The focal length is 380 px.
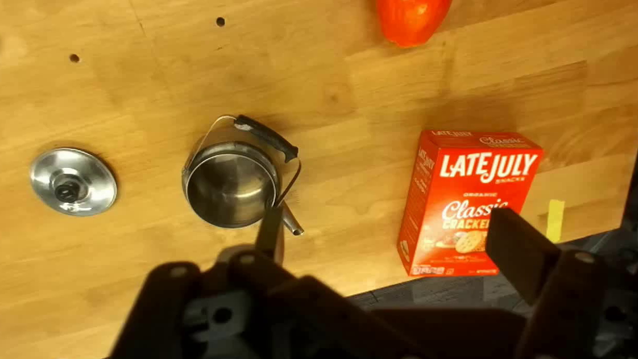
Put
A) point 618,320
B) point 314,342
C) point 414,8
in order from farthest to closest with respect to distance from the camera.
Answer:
point 414,8 → point 618,320 → point 314,342

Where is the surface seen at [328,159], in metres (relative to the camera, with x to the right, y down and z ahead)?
(0.012, -0.026, 0.496)

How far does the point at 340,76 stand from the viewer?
44.6 cm

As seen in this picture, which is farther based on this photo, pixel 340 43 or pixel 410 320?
pixel 340 43

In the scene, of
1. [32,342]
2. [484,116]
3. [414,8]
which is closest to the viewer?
[414,8]

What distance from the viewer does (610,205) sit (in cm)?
58.9

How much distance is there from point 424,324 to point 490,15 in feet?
1.446

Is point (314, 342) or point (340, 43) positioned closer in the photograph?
point (314, 342)

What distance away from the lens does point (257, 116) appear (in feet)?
1.499

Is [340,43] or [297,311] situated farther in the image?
[340,43]

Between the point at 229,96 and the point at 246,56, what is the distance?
0.051 m

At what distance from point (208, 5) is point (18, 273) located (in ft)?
1.484

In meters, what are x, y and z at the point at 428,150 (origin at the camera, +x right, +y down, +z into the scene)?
(0.135, -0.035, 0.469)

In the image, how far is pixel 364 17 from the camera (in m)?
0.418

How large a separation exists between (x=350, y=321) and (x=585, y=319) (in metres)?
0.051

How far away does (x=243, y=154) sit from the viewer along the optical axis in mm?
406

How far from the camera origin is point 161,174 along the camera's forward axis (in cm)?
47.9

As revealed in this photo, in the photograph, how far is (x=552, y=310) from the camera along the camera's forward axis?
8.6cm

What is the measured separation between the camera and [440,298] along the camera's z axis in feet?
5.535

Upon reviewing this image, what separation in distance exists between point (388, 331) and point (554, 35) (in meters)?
0.501

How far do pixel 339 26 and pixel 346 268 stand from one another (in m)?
0.350

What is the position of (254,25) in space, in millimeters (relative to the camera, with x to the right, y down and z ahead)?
(-69, -166, 409)

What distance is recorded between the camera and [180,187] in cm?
49.1
